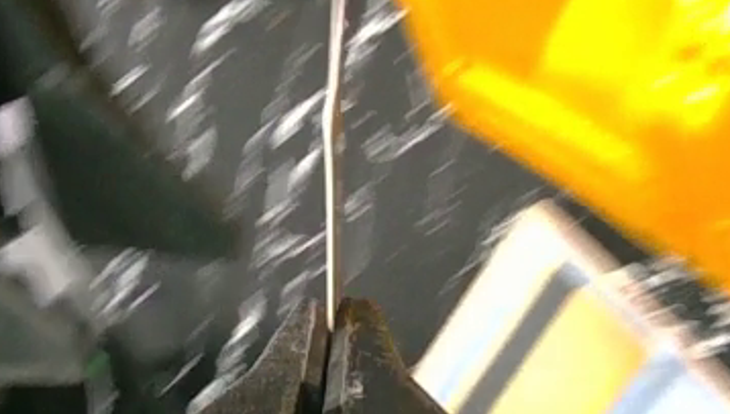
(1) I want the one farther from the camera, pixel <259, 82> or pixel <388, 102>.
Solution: pixel <259, 82>
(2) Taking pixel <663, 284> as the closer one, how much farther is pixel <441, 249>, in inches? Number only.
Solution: 3.1
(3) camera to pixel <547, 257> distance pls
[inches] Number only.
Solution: 13.2
